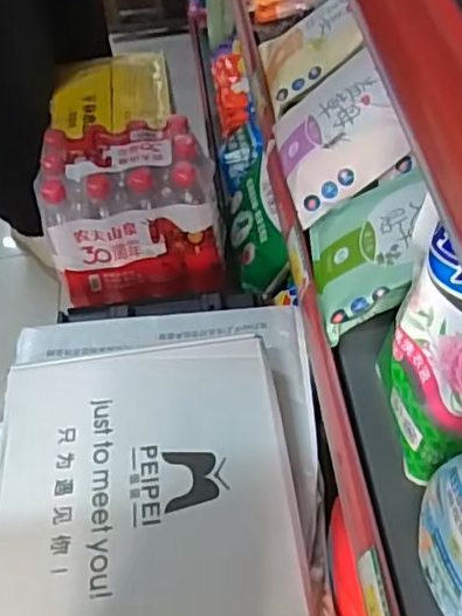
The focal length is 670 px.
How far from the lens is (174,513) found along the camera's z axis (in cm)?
69.6

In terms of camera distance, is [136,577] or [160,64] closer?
[136,577]

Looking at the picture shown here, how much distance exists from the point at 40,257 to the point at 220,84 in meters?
0.525

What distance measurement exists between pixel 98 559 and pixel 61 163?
0.576 metres

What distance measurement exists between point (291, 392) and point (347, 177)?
28.7cm

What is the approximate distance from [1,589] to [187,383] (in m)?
0.293

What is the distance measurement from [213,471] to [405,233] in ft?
1.070

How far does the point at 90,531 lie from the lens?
2.243 ft

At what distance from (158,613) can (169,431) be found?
7.90 inches

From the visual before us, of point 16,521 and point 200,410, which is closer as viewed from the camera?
point 16,521

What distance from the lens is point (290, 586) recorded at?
2.053ft

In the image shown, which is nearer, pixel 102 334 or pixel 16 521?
pixel 16 521

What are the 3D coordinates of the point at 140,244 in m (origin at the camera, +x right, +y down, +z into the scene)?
(-0.132, -0.093, 1.003)

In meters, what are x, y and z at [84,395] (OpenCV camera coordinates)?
(-0.172, 0.104, 0.800)

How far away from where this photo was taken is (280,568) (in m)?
0.638

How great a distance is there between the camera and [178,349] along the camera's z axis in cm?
83.3

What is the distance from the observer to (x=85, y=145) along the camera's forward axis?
1.007m

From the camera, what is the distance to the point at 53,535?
26.84 inches

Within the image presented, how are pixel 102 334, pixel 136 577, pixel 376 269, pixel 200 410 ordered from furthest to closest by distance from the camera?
pixel 102 334 → pixel 200 410 → pixel 136 577 → pixel 376 269

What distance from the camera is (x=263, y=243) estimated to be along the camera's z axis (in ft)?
3.611

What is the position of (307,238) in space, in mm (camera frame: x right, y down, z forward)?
(79, -71, 693)

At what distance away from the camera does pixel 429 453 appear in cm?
47.5

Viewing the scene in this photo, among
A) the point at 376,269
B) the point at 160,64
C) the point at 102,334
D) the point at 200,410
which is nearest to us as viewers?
the point at 376,269
